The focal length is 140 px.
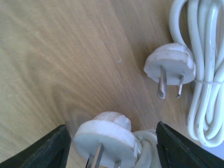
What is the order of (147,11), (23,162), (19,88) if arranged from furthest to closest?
(147,11) > (19,88) > (23,162)

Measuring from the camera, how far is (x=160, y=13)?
104mm

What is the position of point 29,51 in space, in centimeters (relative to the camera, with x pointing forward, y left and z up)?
(7.4, 4.5, 1.8)

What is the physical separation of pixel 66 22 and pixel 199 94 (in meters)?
0.134

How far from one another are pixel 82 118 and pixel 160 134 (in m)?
0.055

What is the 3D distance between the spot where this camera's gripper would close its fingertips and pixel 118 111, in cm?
2.2

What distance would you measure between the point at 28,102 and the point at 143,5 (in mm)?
99

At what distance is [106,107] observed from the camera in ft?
0.355

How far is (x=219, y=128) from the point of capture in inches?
5.73

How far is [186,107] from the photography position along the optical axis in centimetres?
16.1

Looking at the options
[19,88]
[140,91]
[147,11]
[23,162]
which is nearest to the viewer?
[23,162]

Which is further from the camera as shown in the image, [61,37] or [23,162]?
[61,37]

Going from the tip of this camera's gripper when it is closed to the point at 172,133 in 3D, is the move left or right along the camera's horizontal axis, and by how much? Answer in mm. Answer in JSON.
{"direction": "right", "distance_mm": 32}

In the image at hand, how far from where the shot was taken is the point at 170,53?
0.282ft

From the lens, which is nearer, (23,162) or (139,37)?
(23,162)

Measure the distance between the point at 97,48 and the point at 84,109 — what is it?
0.146 feet

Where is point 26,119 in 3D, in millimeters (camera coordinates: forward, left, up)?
(84, 53, -22)

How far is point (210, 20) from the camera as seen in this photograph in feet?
0.349

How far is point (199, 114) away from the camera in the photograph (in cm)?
13.9

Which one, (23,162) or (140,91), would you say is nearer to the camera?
(23,162)

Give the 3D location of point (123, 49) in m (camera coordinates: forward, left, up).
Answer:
(0.099, -0.008, 0.025)

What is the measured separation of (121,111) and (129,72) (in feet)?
0.110

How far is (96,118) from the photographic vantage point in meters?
0.090

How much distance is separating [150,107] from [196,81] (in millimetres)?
51

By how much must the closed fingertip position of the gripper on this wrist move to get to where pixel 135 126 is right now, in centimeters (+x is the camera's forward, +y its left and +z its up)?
(3.5, -2.1, -0.7)

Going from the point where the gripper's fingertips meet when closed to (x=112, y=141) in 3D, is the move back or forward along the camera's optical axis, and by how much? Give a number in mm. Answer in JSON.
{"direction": "back", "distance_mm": 24}

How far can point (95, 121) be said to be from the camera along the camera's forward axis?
0.254 ft
